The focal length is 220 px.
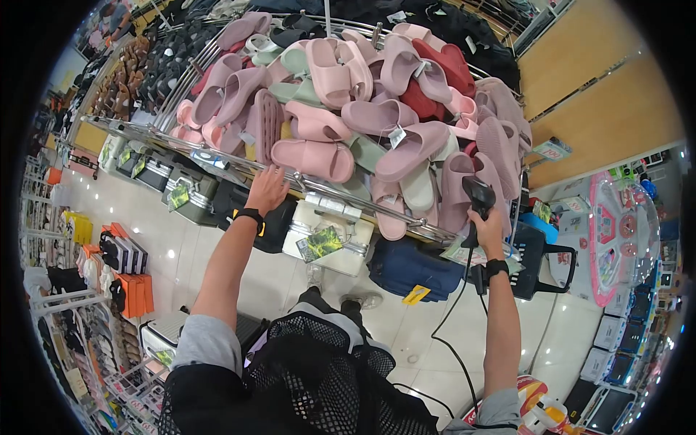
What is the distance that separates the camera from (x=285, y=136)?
66.3 centimetres

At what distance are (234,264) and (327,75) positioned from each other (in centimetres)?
54.6

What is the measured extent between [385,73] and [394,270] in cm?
73.6

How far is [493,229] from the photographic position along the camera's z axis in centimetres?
41.4

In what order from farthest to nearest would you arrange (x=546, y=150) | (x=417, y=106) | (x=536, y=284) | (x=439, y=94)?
1. (x=536, y=284)
2. (x=546, y=150)
3. (x=417, y=106)
4. (x=439, y=94)

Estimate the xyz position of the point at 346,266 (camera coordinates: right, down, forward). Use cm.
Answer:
(-4.3, 17.1, 90.1)

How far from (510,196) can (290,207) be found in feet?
2.679

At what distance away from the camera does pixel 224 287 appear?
0.852 feet

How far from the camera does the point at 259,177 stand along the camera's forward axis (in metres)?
0.513

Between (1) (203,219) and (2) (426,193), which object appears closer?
(2) (426,193)

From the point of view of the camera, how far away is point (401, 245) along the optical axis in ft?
2.989

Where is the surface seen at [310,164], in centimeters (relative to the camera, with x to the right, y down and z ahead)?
(-12.4, -16.2, 57.6)

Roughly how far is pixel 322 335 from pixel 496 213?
0.477 metres

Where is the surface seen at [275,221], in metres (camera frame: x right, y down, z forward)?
(-0.337, -0.011, 0.885)

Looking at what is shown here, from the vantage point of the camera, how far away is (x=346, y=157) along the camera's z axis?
1.870 ft

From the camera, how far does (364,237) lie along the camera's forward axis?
0.914 meters

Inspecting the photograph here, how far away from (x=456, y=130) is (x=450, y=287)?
0.640 m

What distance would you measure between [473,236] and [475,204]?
0.072 meters

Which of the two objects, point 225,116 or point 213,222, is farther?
point 213,222

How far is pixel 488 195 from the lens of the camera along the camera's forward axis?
0.433 metres

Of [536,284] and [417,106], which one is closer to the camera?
[417,106]

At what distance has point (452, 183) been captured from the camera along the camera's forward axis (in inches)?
22.20

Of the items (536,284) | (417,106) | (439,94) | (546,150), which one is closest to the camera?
(439,94)
